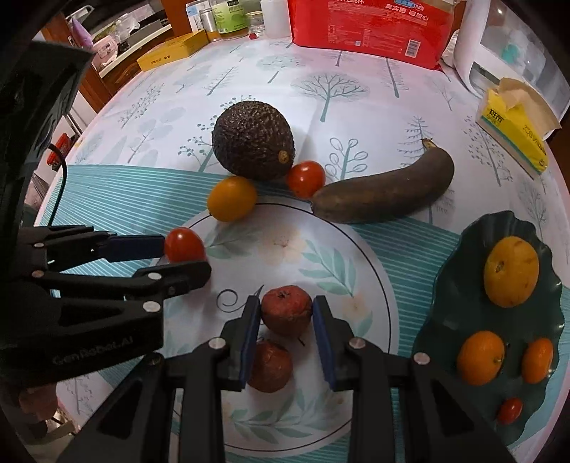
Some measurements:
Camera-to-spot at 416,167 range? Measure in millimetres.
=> 134
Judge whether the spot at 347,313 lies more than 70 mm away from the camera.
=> Yes
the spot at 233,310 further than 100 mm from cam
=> Yes
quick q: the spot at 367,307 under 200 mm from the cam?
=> Yes
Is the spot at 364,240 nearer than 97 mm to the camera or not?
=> No
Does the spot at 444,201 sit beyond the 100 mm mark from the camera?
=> Yes
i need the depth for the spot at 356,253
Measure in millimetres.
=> 147
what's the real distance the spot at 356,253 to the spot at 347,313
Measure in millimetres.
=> 42
